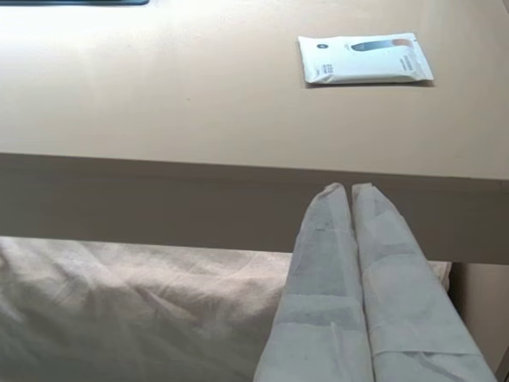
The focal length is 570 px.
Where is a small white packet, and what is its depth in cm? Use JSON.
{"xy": [345, 58], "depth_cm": 56.0}
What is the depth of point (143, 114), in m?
0.488
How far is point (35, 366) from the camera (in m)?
0.816
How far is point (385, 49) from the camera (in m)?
0.575
